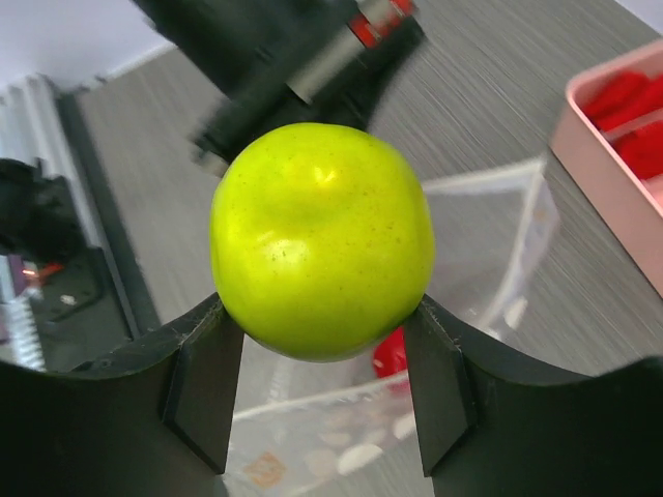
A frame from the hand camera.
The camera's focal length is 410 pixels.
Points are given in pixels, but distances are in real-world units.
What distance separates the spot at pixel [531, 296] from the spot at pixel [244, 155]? 381 millimeters
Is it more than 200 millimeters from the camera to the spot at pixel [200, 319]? no
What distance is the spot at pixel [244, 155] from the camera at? 112 millimeters
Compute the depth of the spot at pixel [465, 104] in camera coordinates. 504 millimeters
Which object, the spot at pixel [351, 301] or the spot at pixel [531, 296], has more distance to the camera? the spot at pixel [531, 296]
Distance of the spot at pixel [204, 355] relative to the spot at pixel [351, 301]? 37 millimeters
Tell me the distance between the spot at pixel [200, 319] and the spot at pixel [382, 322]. 48 millimeters
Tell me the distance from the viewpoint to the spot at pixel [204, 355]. 94 millimeters
